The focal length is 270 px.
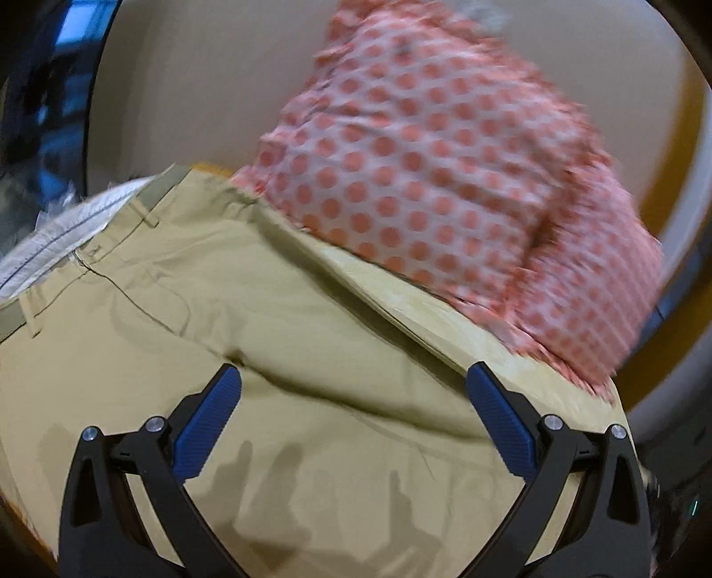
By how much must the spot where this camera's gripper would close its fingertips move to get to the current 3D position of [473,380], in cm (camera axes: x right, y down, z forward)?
(4.9, 0.2, -2.9)

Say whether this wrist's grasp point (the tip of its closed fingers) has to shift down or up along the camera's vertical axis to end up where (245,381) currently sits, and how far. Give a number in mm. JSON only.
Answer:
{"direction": "down", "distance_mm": 32}

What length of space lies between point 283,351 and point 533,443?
7.03 inches

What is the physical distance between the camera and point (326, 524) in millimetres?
132

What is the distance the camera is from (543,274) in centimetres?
41.9

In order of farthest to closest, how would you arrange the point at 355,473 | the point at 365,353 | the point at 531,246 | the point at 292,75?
the point at 531,246, the point at 292,75, the point at 365,353, the point at 355,473

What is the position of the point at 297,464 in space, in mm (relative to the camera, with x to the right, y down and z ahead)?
(-40, 119, 158)

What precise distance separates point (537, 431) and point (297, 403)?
17.0cm

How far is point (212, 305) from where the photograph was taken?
0.21 meters

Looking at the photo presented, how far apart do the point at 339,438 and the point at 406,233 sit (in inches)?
10.62

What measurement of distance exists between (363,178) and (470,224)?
161 millimetres

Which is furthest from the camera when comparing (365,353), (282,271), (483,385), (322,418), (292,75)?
(292,75)

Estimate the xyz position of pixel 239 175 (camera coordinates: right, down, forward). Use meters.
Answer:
(-0.196, -0.195, 0.402)

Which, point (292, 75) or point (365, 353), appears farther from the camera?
point (292, 75)

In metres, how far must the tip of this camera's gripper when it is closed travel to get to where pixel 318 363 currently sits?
0.08

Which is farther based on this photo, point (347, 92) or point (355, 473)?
point (347, 92)

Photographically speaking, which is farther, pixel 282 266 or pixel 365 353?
pixel 282 266

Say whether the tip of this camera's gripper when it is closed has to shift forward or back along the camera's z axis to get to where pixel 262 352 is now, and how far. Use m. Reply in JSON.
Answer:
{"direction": "forward", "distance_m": 0.064}

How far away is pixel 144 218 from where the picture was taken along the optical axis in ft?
0.80

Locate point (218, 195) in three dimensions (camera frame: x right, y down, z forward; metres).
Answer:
(-0.182, -0.127, 0.314)

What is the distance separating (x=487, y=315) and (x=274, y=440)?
35.1 cm

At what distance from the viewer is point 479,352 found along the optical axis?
0.34m

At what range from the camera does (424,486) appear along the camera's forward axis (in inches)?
6.89

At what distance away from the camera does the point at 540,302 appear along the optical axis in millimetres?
410

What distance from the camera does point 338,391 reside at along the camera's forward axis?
0.654 feet

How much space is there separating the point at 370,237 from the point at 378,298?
0.290 ft

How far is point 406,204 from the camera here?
346mm
